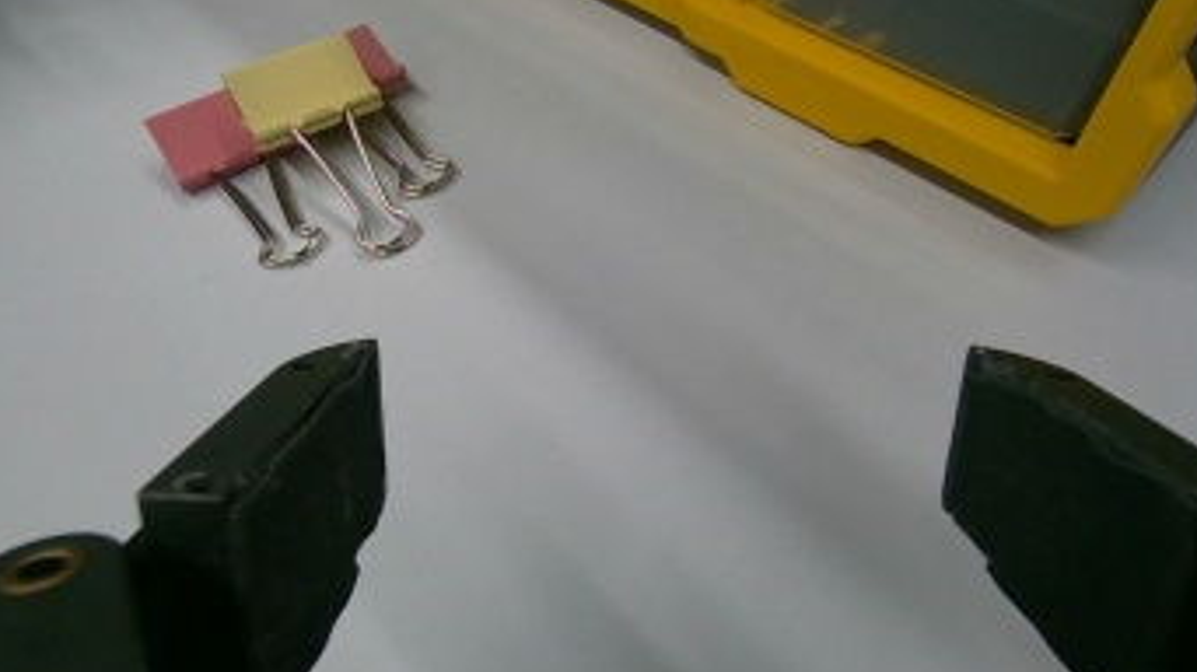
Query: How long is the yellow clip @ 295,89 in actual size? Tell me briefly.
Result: 4.1 centimetres or so.
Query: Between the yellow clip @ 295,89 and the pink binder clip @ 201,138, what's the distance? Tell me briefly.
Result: Estimated: 3.7 centimetres.
